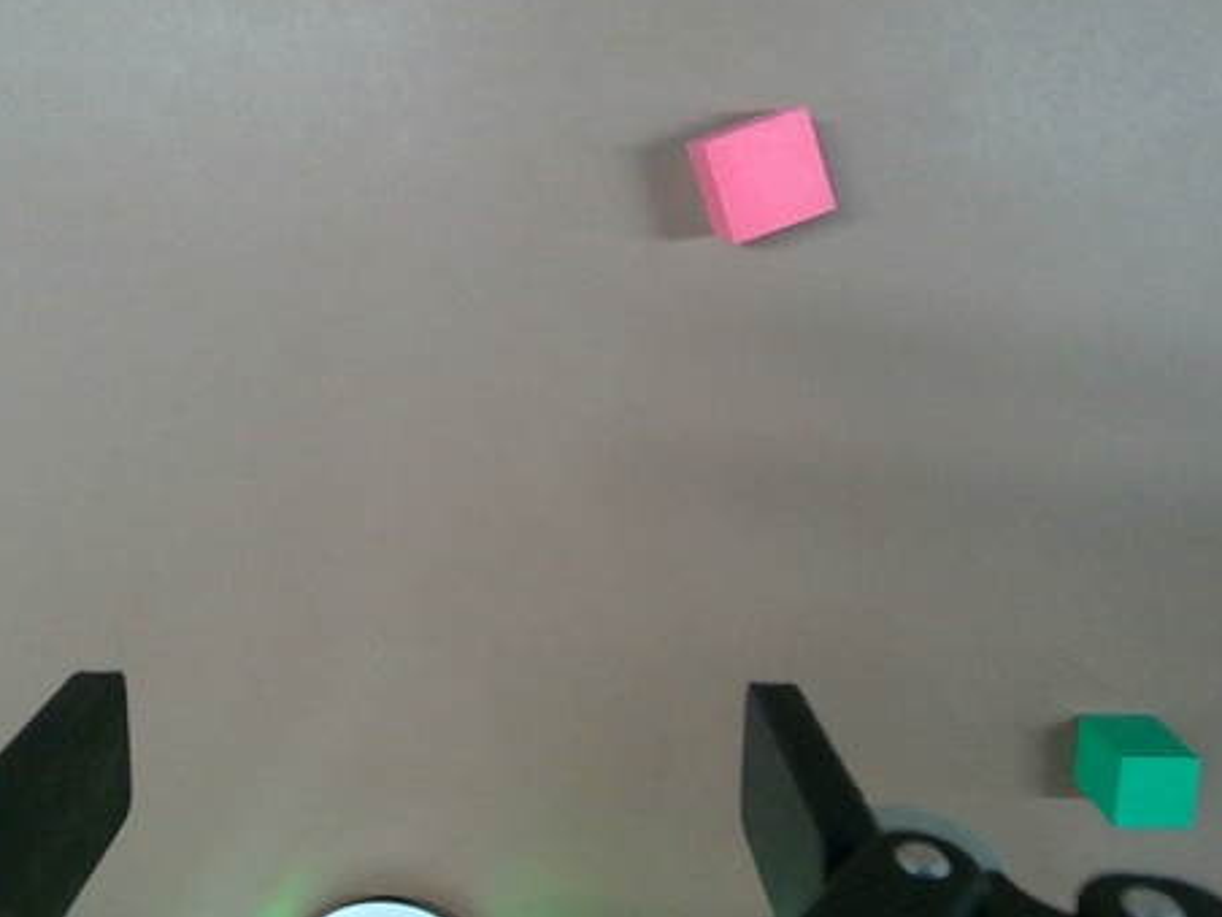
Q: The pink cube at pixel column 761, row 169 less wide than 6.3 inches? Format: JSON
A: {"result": true}
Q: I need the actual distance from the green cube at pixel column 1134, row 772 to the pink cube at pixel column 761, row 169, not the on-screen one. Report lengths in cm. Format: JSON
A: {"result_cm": 44.6}
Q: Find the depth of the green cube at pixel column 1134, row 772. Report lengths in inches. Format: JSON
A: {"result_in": 25.4}
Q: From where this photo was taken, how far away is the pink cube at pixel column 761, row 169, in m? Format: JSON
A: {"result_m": 0.574}
